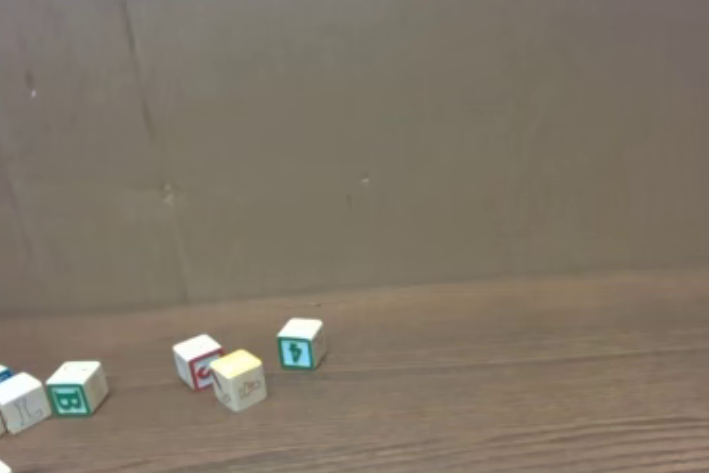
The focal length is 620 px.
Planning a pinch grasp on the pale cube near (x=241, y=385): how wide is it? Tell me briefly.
About 3.7 centimeters across.
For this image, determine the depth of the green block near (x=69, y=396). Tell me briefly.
It's roughly 45.9 centimeters from the lens.
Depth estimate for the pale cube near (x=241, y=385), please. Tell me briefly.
I'd say 45.0 centimeters.
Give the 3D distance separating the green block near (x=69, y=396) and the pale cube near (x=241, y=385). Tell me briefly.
About 13.2 centimeters.
